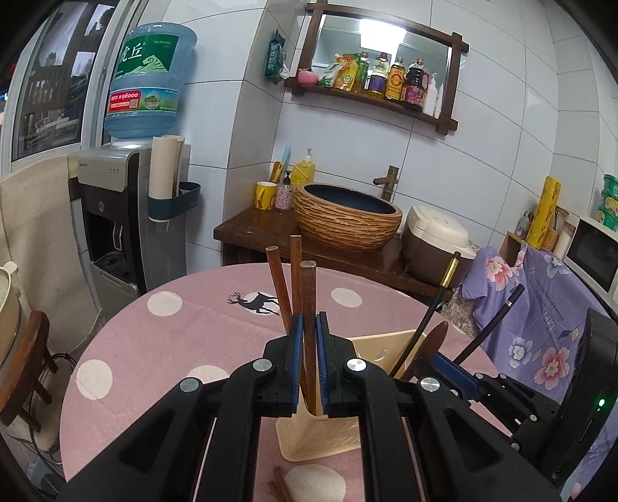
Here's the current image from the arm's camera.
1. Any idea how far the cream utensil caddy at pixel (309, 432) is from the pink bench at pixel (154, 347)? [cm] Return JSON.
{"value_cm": 27.8}
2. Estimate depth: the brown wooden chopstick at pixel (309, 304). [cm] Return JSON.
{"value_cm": 11.6}
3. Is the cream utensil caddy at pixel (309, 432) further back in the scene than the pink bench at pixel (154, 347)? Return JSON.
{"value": false}
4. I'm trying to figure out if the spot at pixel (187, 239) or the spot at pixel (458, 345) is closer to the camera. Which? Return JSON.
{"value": "spot at pixel (458, 345)"}
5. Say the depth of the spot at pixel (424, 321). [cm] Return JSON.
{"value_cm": 21.4}
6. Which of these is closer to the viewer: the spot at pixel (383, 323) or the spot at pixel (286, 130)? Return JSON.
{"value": "spot at pixel (383, 323)"}
